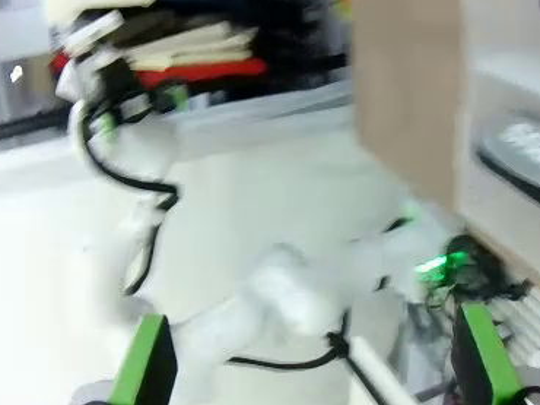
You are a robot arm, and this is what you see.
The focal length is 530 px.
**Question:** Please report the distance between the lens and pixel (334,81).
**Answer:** Maybe 2873 mm.

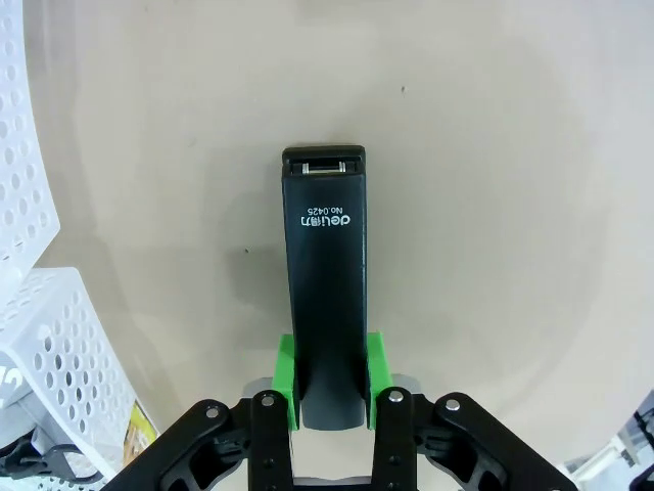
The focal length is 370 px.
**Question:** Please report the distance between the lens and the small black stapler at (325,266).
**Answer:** Maybe 130 mm.

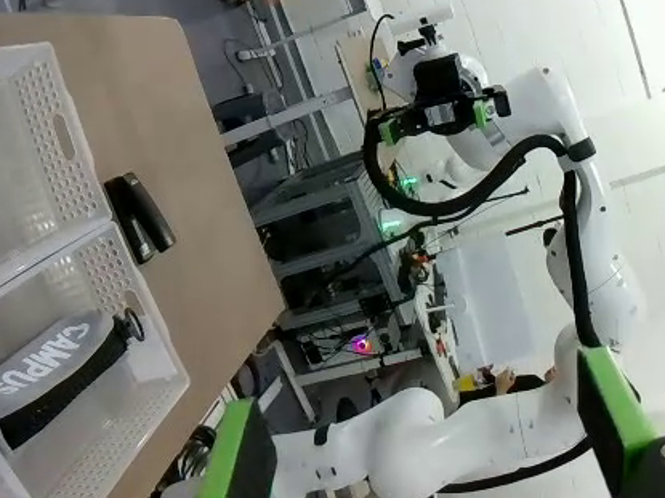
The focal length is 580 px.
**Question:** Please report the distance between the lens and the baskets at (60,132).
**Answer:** Maybe 633 mm.

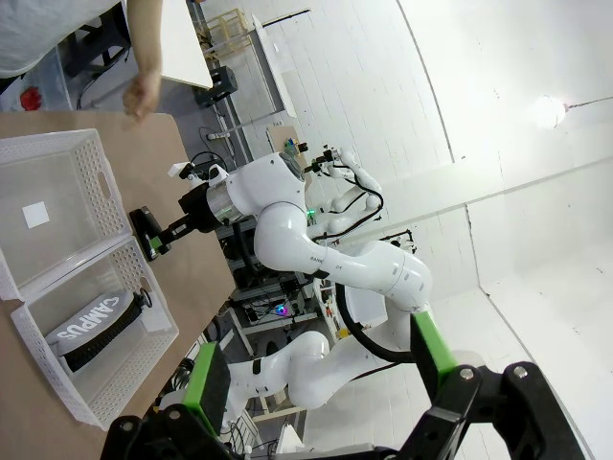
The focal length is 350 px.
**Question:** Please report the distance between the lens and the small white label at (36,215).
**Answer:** Maybe 439 mm.

